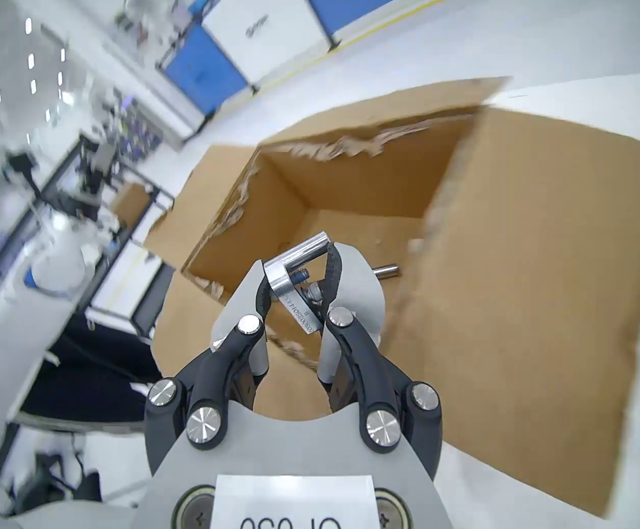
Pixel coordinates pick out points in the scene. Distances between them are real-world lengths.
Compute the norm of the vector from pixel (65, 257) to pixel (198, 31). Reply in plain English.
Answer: Around 3939 millimetres.
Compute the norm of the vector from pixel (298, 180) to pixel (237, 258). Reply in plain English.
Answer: Around 163 millimetres.
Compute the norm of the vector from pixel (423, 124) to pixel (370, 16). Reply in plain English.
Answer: Around 3023 millimetres.
